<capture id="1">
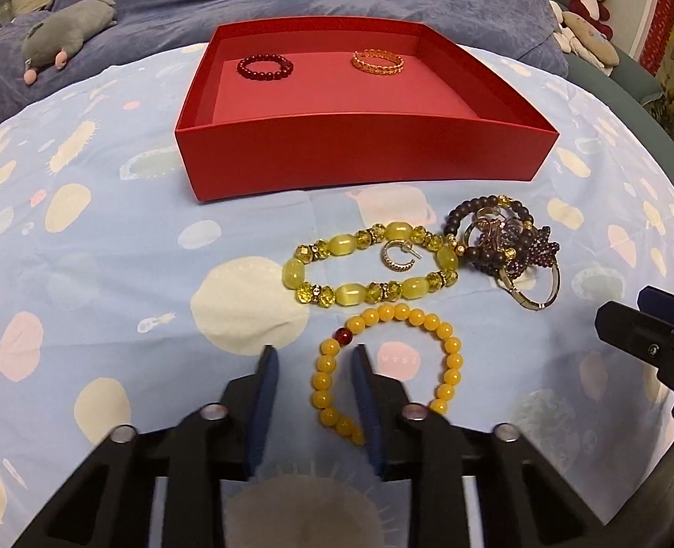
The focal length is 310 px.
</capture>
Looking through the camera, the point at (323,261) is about 15.1 cm away.
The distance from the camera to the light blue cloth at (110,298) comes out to 12.9 cm.
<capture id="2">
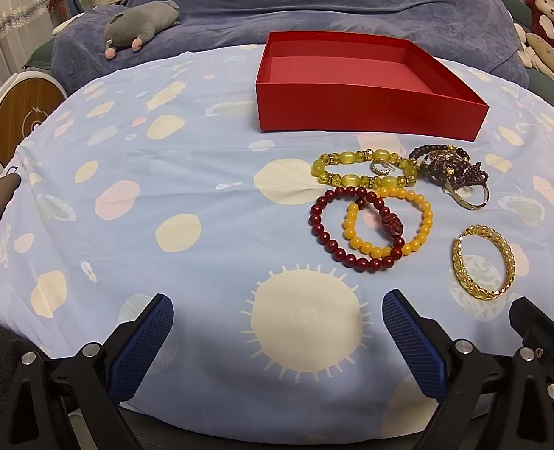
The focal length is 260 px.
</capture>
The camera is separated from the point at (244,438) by 9.6 cm.
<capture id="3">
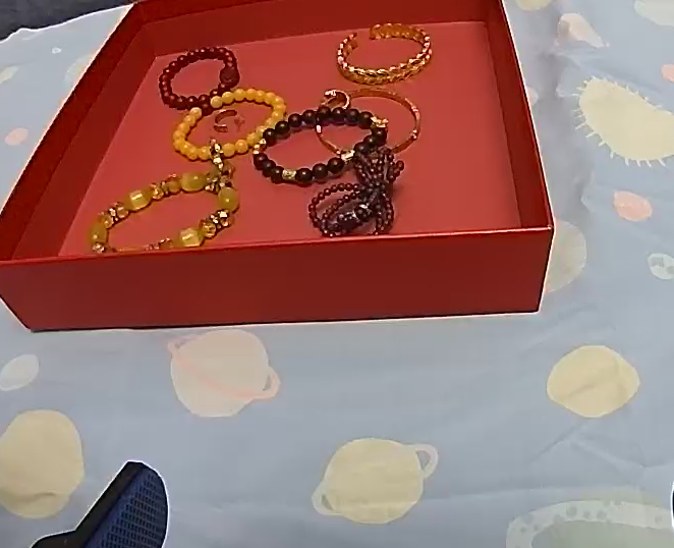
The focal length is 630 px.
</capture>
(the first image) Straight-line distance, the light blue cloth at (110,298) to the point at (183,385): 6.4 cm.
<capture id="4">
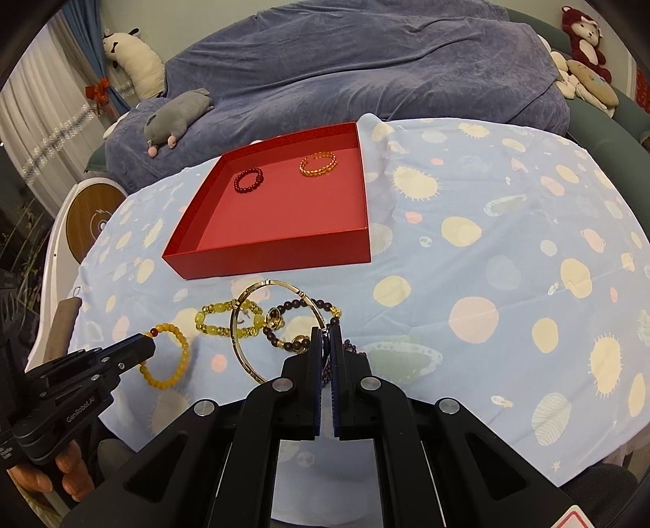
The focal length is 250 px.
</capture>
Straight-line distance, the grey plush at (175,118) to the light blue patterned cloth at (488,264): 127.5 cm.
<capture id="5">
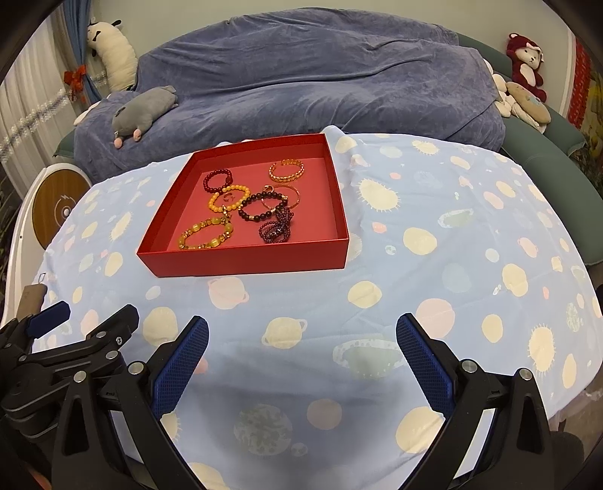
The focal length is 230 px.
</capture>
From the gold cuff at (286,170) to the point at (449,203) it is 27.0 cm.
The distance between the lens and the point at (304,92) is 81.9 cm.
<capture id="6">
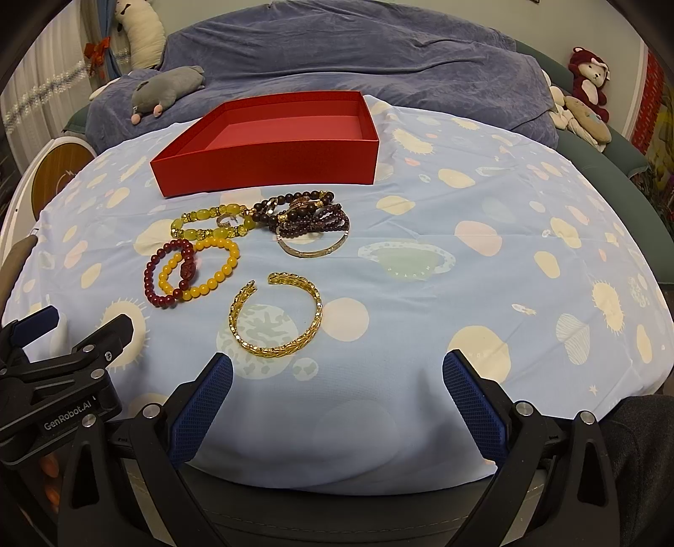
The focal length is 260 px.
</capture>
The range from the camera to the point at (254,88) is 79.6 cm.
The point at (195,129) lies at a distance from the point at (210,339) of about 31.2 cm.
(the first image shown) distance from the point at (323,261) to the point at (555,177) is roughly 22.4 cm
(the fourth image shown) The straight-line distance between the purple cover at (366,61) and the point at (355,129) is 93.3 cm.
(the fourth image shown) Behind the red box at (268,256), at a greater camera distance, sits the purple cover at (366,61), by 61.3 cm.
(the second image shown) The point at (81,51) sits 70.2 cm from the camera.
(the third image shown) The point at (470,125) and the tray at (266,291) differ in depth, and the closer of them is the tray at (266,291).
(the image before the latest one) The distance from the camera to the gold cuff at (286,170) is 37.5 cm.
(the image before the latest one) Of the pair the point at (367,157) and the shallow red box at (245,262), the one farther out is the point at (367,157).
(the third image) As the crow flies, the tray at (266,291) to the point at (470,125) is 15.1 cm.
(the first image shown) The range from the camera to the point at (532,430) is 11.3 cm.
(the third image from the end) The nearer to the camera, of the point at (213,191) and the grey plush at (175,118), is the point at (213,191).
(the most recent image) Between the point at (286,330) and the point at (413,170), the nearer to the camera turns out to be the point at (286,330).
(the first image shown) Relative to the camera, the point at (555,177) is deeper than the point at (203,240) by 6.3 cm.
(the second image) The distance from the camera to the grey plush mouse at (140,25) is 72.1 cm.
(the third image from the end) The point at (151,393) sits 21.3 cm from the camera.
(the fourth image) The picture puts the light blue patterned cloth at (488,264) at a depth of 21.3 cm.
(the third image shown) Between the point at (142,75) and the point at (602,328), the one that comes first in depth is the point at (602,328).
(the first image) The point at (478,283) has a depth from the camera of 15.2 cm.
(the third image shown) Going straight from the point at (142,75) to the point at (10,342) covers 21.2 cm.
